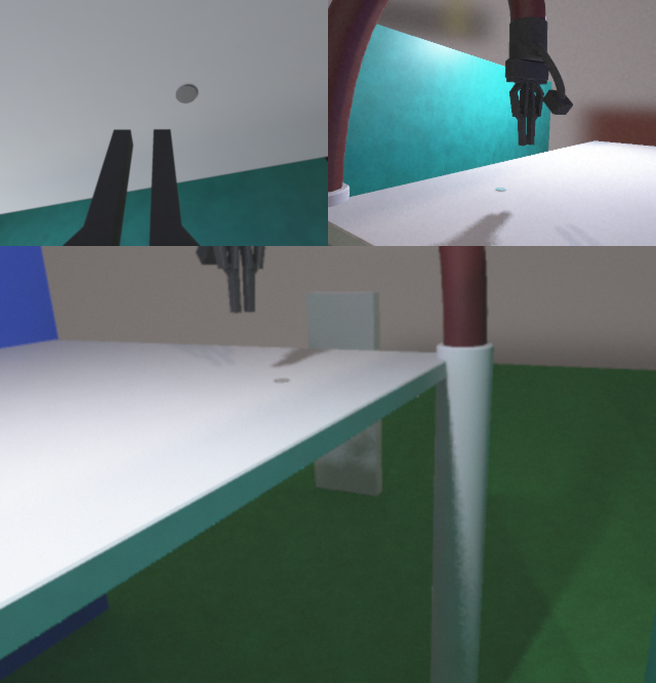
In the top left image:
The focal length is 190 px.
Which object, point x=256, y=127 or the coin at x=186, y=93, has more distance to the camera?

Point x=256, y=127

Work out how far point x=193, y=33 is from the camera's viewpoint.

15.7 cm

the depth at point x=73, y=54?

17.4 cm

Give me the range from the camera to point x=96, y=54.

17.3 cm

Please tell me the depth of point x=147, y=194 as seen from the camera.

73.0 cm

